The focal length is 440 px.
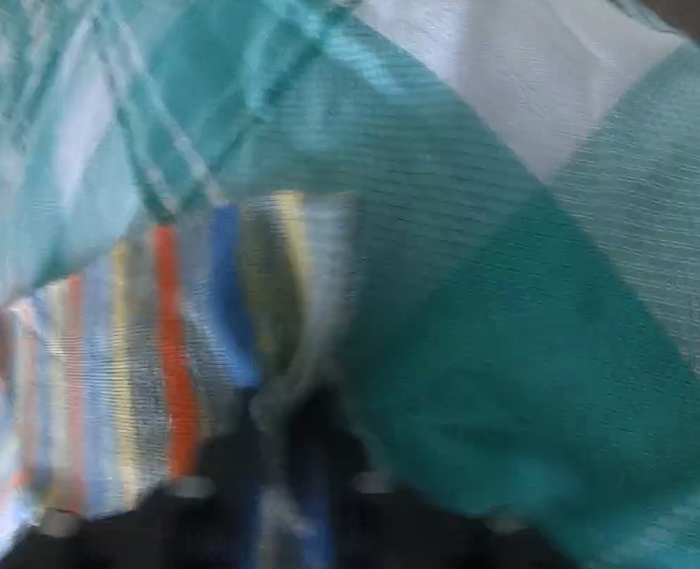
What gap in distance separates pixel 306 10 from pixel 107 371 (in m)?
0.147

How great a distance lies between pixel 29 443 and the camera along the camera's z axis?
0.191 m

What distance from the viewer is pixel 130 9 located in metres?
0.204

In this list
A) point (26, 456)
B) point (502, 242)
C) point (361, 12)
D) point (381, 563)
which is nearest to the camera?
point (381, 563)

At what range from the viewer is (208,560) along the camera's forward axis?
0.064 m

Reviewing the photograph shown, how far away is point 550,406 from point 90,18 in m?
0.403

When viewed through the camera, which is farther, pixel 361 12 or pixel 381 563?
pixel 361 12

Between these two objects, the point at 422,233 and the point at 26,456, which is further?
the point at 26,456

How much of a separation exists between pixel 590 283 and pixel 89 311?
0.574 feet

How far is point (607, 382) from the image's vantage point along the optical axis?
6.5 centimetres

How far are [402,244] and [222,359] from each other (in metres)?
0.058

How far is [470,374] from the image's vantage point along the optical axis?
8.0 centimetres

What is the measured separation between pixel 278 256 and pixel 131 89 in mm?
137

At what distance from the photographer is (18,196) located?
284 mm

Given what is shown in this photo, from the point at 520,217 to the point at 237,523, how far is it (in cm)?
7.8

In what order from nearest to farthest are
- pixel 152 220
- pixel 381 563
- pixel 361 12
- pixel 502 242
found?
pixel 381 563 < pixel 502 242 < pixel 361 12 < pixel 152 220

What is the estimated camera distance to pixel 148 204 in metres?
0.143

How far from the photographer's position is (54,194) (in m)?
0.214

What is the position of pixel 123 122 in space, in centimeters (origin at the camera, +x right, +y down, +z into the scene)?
(-10.0, -7.5, 16.8)

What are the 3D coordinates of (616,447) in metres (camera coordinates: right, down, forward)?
(0.048, 0.027, 0.062)

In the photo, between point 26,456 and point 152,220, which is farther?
point 26,456

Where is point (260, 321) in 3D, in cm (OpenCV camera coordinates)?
(-2.2, 0.9, 10.5)

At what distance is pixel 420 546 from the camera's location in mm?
59
